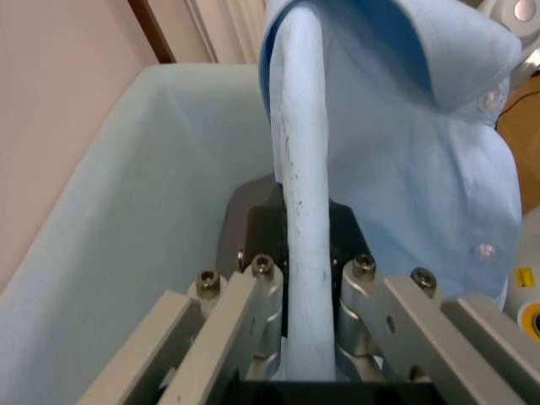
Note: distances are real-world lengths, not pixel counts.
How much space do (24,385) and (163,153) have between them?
41.8cm

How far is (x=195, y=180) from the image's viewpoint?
2.550 feet

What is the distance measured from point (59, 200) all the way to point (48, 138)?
83 millimetres

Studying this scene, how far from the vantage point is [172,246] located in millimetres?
653

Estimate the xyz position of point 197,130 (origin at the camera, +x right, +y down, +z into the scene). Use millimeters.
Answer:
(-196, -156, 761)

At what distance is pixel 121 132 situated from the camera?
1.937ft

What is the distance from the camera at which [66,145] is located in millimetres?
503

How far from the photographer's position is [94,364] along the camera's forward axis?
1.460 feet

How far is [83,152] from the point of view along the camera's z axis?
544 millimetres

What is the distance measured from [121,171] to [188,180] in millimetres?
206

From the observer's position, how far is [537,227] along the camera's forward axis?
622 millimetres

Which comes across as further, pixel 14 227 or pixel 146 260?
pixel 146 260

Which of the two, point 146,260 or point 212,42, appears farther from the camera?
point 212,42

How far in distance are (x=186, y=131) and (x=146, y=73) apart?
14.7 cm

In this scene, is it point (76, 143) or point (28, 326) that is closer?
point (28, 326)

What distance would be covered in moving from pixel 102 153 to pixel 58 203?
0.111 meters

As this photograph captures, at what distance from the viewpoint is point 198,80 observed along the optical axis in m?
0.719

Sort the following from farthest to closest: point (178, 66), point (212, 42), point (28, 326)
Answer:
point (212, 42)
point (178, 66)
point (28, 326)

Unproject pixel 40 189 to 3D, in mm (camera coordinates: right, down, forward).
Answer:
(-383, -20, 453)

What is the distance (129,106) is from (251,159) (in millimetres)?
338

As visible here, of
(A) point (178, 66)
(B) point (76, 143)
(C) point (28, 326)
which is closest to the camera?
(C) point (28, 326)

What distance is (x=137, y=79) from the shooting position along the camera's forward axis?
0.694 m

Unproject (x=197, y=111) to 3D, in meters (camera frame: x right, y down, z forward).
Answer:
(-0.191, -0.189, 0.738)
